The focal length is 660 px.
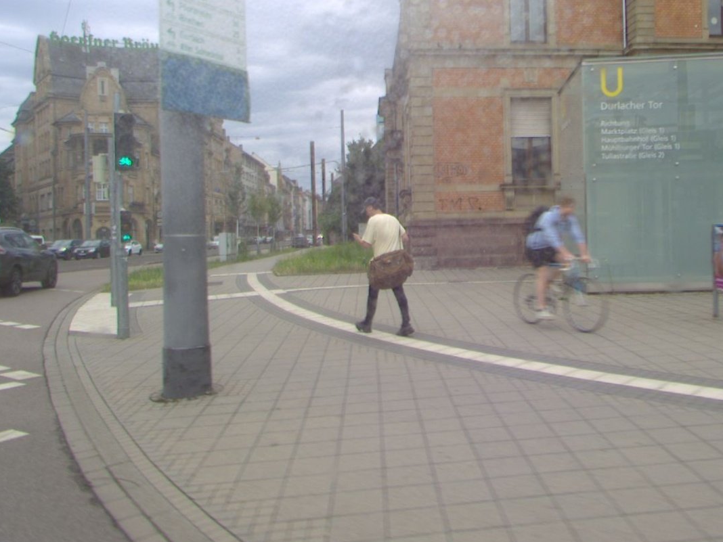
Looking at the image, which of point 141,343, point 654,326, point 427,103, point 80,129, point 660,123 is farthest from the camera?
point 80,129

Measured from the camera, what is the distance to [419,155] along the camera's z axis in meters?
20.4

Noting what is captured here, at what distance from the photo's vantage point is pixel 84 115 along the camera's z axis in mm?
79176

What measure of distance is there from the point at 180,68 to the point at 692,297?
9.22 metres

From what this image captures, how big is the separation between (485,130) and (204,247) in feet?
51.0

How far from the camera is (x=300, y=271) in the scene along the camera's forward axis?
2082 centimetres

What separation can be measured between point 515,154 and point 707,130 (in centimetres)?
1387

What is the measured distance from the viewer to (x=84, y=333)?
10882 millimetres

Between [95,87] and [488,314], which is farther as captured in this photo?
[95,87]

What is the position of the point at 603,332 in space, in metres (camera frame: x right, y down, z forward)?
(3.03, 0.74, 8.10)

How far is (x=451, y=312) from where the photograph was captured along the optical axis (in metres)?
10.4

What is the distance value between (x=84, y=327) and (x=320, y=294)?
4577mm

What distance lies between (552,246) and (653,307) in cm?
292

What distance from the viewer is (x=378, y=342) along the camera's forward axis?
840 cm

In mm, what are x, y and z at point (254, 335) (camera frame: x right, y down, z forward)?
(-1449, 841, 9441)

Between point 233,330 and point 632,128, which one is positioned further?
point 632,128

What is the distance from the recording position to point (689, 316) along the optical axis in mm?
9010

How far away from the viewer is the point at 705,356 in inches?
252

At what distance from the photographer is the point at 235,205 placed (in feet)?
136

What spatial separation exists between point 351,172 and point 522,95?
146 ft

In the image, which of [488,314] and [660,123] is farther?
[660,123]

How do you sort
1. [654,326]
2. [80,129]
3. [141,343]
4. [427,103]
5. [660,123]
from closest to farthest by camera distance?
[654,326] → [141,343] → [660,123] → [427,103] → [80,129]

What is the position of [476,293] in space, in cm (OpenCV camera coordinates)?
(229, 43, 1309)
